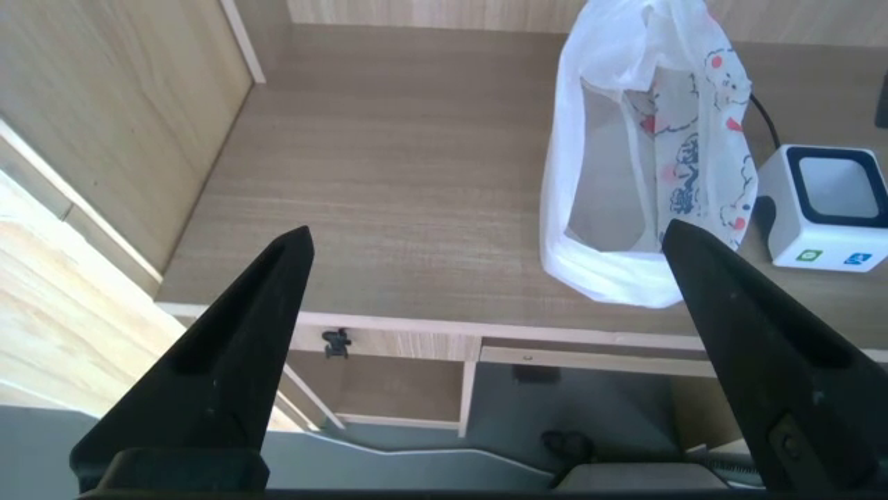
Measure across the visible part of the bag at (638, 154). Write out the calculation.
Actual size: about 17.5 cm
Edge pixels: (548, 154), (748, 154)
Size in pixels = 748 - 548 = 200 px
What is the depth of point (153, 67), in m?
0.410
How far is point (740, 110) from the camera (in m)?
0.420
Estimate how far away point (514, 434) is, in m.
1.017
